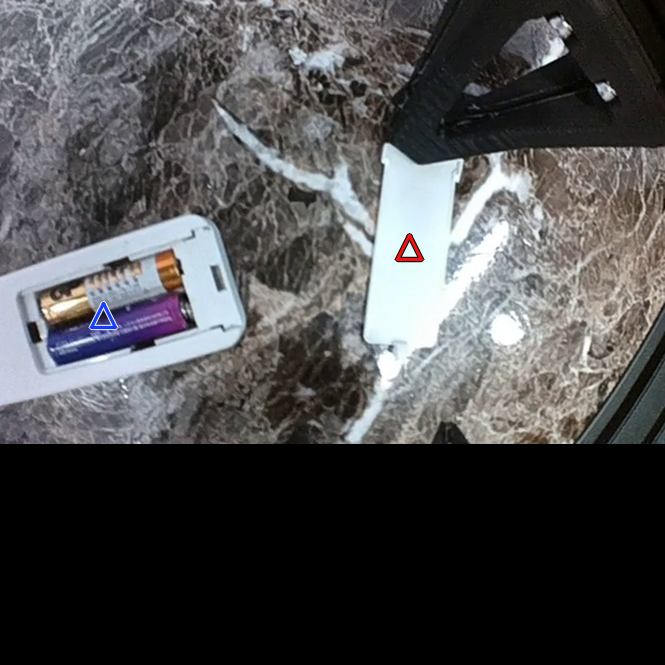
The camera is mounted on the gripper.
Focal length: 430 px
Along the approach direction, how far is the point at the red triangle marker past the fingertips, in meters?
0.055

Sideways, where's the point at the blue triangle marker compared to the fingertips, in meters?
left: 0.072

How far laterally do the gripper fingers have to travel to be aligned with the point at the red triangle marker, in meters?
right: 0.011

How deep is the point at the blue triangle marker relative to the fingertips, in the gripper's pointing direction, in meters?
0.014

